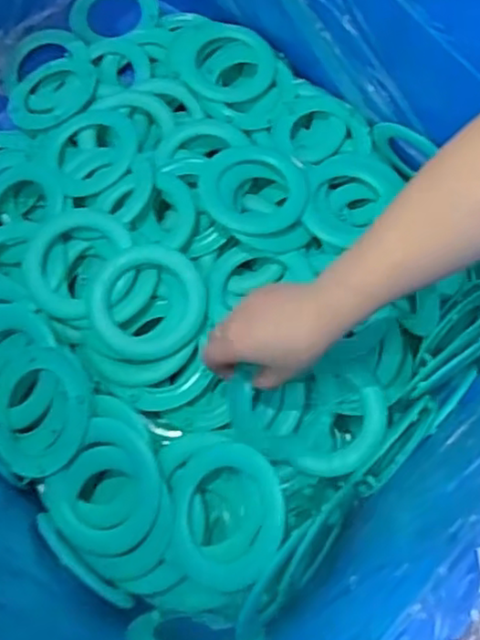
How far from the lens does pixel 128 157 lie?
68.0cm

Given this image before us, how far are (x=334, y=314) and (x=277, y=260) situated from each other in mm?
194

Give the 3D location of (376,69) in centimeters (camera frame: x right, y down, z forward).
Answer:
(13.1, -24.1, 60.9)

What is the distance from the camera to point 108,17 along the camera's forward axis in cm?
80.2

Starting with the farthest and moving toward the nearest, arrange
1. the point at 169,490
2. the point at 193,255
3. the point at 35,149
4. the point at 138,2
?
the point at 138,2
the point at 35,149
the point at 193,255
the point at 169,490

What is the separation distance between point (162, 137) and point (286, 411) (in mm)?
323

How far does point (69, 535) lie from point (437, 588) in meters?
0.38

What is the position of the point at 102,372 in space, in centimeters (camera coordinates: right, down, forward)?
(-12.3, 4.5, 62.9)

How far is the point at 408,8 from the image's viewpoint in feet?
1.67

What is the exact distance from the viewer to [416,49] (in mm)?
536

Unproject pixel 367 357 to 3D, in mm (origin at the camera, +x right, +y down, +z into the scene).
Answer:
(117, 33, 609)

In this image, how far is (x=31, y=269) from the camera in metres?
0.65

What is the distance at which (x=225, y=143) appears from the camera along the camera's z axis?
0.70 m

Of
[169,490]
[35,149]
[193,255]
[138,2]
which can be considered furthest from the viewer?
[138,2]

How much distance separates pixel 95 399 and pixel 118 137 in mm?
281

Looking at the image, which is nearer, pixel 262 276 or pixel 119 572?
pixel 119 572

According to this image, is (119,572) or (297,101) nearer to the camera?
(119,572)

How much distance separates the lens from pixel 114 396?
615 mm

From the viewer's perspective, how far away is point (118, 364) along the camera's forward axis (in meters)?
0.63

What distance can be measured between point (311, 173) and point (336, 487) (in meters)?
0.30

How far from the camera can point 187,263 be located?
2.074 feet

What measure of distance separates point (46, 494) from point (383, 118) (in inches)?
18.67
